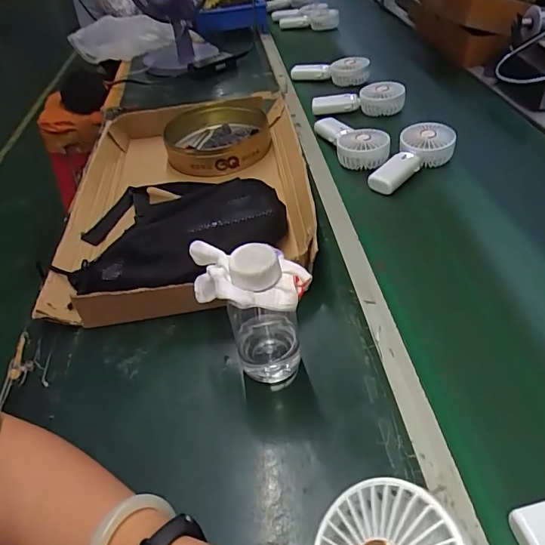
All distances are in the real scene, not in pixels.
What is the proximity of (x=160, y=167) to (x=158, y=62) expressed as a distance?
1.178 ft

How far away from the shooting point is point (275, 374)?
468 mm

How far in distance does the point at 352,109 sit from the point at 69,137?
88.4cm

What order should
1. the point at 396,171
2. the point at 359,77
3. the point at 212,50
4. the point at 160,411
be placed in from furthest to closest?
the point at 212,50
the point at 359,77
the point at 396,171
the point at 160,411

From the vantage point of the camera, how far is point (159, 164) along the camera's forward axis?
0.914 metres

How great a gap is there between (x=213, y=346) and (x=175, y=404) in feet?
0.264

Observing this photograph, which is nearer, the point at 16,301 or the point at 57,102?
the point at 57,102

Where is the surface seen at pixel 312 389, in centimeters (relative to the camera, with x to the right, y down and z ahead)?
(4.1, 11.9, 46.4)

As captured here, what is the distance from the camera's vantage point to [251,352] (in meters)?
0.466

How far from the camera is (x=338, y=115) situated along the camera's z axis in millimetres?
904

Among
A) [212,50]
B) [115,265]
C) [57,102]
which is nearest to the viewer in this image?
[115,265]

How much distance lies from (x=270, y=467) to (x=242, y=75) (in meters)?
0.908

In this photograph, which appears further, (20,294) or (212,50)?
(20,294)

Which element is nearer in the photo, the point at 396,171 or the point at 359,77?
the point at 396,171

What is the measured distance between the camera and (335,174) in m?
0.806

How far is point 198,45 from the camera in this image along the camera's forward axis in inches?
46.68

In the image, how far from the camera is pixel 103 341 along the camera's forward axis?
527 millimetres

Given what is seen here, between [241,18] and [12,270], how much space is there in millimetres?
1163

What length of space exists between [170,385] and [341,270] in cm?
24.2

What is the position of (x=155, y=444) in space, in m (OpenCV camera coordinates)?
(-0.110, 0.161, 0.430)

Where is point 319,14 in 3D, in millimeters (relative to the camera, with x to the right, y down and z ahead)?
(131, -714, 1270)

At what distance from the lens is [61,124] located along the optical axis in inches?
52.45

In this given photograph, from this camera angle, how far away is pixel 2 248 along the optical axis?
1662 mm
